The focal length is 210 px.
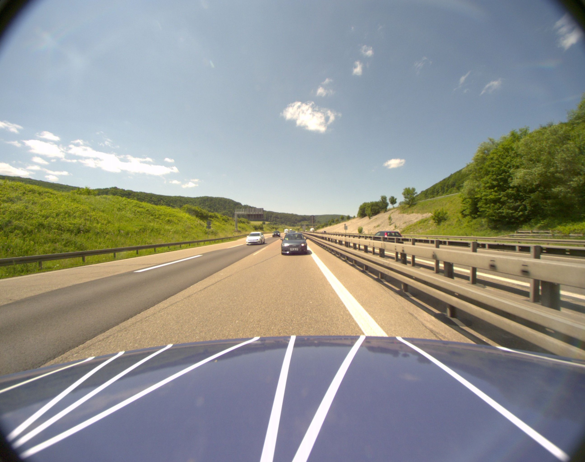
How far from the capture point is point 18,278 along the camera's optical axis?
8610 mm

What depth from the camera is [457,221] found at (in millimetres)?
32573

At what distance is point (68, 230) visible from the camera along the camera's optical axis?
15.3 meters

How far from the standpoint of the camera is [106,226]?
64.6ft

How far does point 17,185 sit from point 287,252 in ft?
79.4

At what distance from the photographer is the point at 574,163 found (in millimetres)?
17031

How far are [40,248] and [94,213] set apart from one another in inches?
358

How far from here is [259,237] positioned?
960 inches

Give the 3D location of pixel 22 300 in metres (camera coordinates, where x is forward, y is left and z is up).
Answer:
(5.71, 7.54, -1.86)

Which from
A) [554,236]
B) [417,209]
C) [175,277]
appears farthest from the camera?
[417,209]

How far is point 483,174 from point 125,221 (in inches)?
1711

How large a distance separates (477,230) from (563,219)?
8.39m

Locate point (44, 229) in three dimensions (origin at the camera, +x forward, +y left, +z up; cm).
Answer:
(1394, 1692, 27)

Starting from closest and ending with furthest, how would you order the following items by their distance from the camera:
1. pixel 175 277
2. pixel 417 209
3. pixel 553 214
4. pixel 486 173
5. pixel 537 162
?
pixel 175 277
pixel 553 214
pixel 537 162
pixel 486 173
pixel 417 209

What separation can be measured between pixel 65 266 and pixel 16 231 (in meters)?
5.57

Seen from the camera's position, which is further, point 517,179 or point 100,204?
point 100,204

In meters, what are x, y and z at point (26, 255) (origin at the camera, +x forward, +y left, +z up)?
(11.59, 15.11, -1.25)

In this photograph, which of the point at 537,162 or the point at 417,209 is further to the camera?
the point at 417,209

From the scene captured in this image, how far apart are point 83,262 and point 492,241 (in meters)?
32.6

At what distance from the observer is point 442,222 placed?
35.3m

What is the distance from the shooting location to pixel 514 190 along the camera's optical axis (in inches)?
832

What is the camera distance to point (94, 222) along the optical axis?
18.7 metres

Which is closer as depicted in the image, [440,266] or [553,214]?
[440,266]
